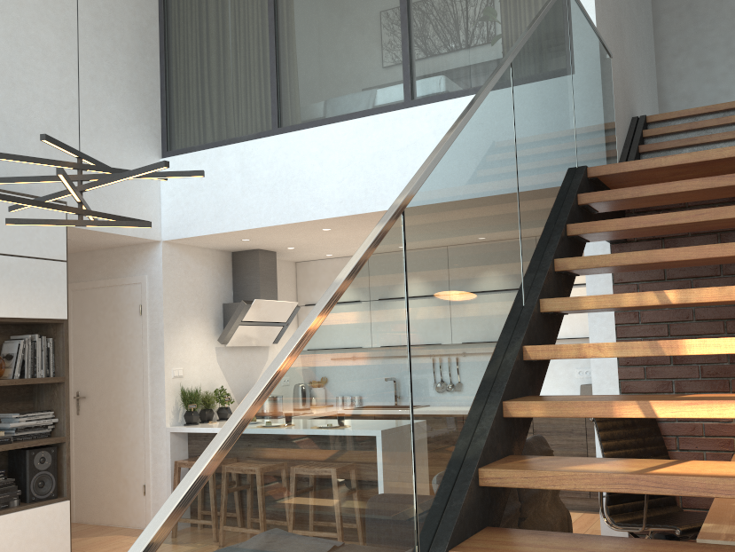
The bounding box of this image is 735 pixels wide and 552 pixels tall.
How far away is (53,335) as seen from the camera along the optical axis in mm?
5211

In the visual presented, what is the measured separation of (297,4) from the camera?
6145 mm

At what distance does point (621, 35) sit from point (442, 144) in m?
4.19

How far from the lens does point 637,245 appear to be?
15.8 ft

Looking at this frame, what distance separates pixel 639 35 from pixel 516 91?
14.1 ft

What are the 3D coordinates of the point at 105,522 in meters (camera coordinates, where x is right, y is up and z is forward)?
(-2.25, -2.12, 6.65)

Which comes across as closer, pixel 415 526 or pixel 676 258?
pixel 415 526

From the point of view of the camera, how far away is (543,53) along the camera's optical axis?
11.5 ft

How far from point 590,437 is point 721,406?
459 cm

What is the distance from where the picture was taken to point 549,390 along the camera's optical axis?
7384 millimetres

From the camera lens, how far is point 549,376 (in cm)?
739

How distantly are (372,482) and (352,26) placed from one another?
4.74 m

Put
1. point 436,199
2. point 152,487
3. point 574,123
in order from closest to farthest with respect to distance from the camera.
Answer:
point 436,199, point 574,123, point 152,487

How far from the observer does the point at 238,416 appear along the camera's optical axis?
1356 mm

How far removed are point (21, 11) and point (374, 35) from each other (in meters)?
2.50

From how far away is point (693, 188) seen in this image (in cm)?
347

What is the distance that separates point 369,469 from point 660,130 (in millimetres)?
4725

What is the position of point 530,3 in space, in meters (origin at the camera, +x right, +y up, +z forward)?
(1.07, 1.79, 5.28)

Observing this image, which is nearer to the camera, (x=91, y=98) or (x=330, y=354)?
(x=330, y=354)

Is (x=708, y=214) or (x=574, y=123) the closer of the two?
(x=708, y=214)

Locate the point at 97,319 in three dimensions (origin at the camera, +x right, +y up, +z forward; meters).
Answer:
(-2.39, -0.39, 6.85)

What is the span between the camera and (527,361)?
2.78m

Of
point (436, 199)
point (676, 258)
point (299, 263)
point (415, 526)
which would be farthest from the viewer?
point (299, 263)
